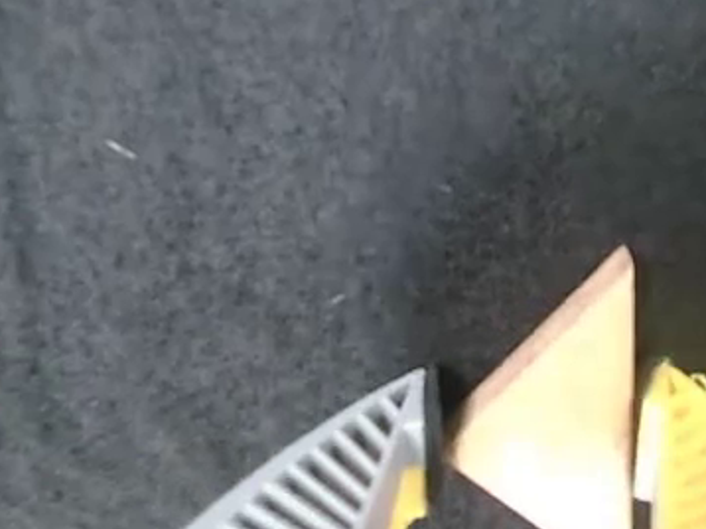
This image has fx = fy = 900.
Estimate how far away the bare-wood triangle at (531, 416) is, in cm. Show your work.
Actual size ≈ 2.3 cm
Edge pixels: (460, 416), (632, 418)
Size in the image = √((632 − 460)² + (418 − 416)²) = 172 px
Depth = focal length × actual size ÷ size in the image = 900 × 2.3 ÷ 172 = 12.0 cm
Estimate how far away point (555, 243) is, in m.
0.115
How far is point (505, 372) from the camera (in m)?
0.119
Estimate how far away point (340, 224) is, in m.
0.114
